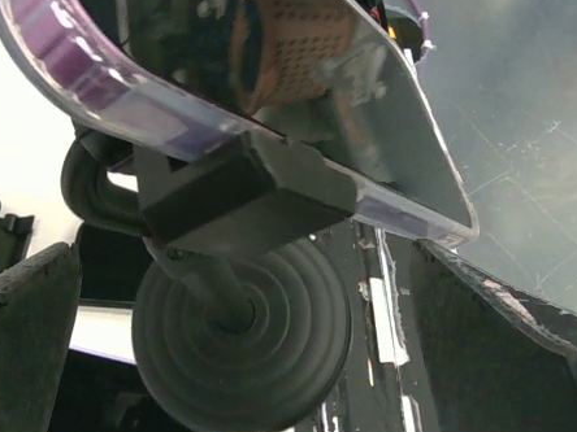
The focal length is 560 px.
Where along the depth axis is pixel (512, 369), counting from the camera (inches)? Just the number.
3.7
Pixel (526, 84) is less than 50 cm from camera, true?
no
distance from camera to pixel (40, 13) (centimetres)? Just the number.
5.7
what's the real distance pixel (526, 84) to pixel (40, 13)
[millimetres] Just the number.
629
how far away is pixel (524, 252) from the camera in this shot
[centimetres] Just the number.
50.7
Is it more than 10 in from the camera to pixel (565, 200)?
yes
